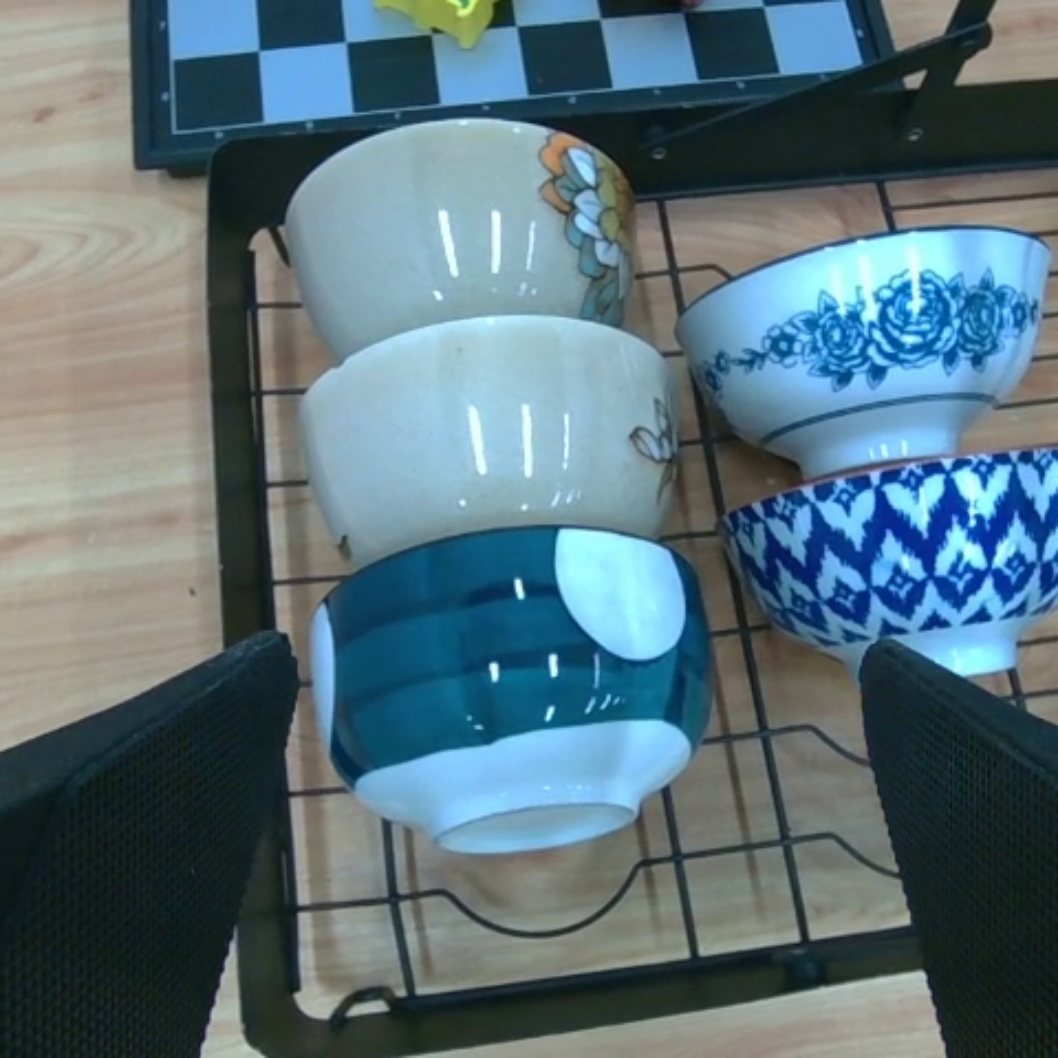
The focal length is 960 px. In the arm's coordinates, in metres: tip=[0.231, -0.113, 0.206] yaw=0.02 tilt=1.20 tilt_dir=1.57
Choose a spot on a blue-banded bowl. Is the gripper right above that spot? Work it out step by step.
Blue-banded bowl: pixel (510, 640)
Going straight down, the gripper lands at: (558, 726)
Offset right in the picture ≈ -0.013 m
Offset up in the picture ≈ 0.019 m
Picture right, in the arm's axes = (cos(yaw), sin(yaw)) = (cos(0.02), sin(0.02)) = (1.000, 0.020)
Picture up, in the arm's axes = (-sin(yaw), cos(yaw)) = (-0.020, 1.000)
Move = offset right × picture right + offset up × picture up = -0.013 × (1.000, 0.020) + 0.019 × (-0.020, 1.000) = (-0.013, 0.019) m
Goal = tip + move = (0.231, -0.113) + (-0.013, 0.019) = (0.218, -0.094) m
Length of the move = √((-0.013)² + 0.019²) = 0.023 m
Lined up (within 0.02 m)? 0.023 ≥ 0.02, so no
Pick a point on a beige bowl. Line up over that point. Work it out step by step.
Beige bowl: pixel (492, 424)
Going straight down, the gripper lands at: (558, 726)
Offset right in the picture ≈ -0.019 m
Offset up in the picture ≈ 0.076 m
Picture right, in the arm's axes = (cos(yaw), sin(yaw)) = (cos(0.02), sin(0.02)) = (1.000, 0.020)
Picture up, in the arm's axes = (-sin(yaw), cos(yaw)) = (-0.020, 1.000)
Move = offset right × picture right + offset up × picture up = -0.019 × (1.000, 0.020) + 0.076 × (-0.020, 1.000) = (-0.021, 0.076) m
Goal = tip + move = (0.231, -0.113) + (-0.021, 0.076) = (0.210, -0.037) m
Length of the move = √((-0.021)² + 0.076²) = 0.079 m
Already lined up (within 0.02 m)? 0.079 ≥ 0.02, so no
